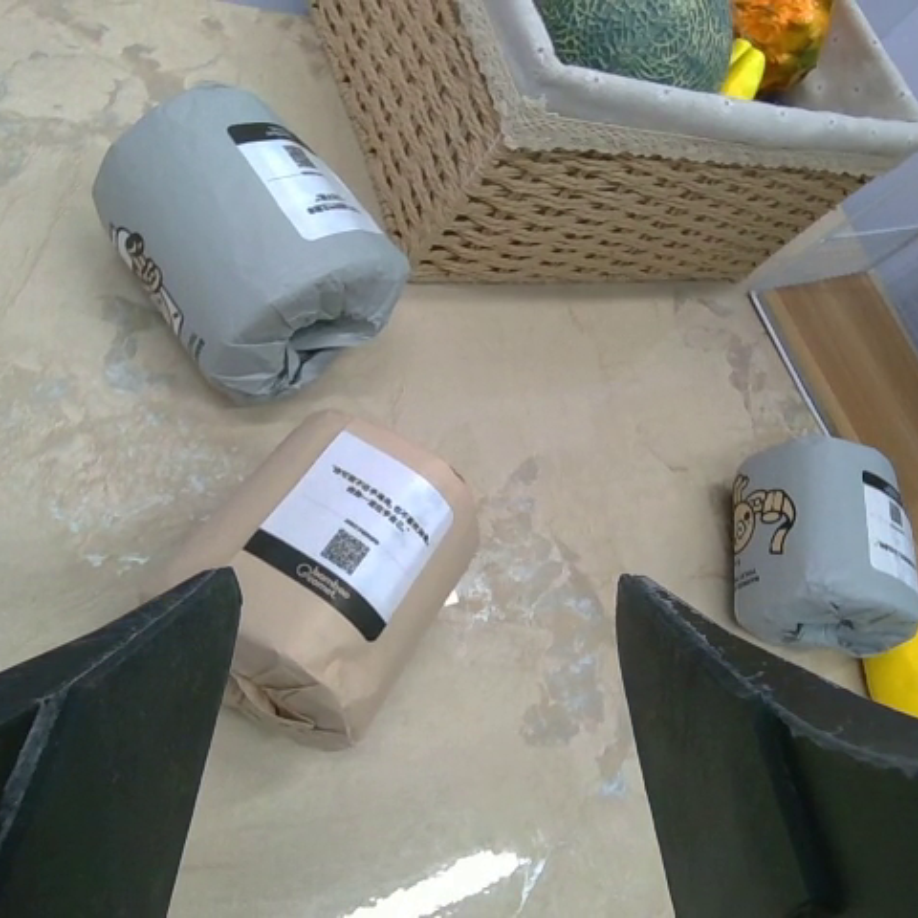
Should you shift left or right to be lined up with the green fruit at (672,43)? I'd say right.
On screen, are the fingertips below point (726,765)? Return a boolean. False.
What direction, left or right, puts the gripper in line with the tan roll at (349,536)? Left, as far as I can tell.
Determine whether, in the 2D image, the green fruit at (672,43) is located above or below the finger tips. The green fruit at (672,43) appears above the finger tips in the 2D image.
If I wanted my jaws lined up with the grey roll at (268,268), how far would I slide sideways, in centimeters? Approximately 7.7 centimeters left.
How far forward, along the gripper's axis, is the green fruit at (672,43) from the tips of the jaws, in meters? About 0.343 meters.
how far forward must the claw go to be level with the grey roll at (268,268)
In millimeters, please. Roughly 203 millimeters.
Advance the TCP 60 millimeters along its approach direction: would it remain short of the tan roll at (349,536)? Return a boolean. true
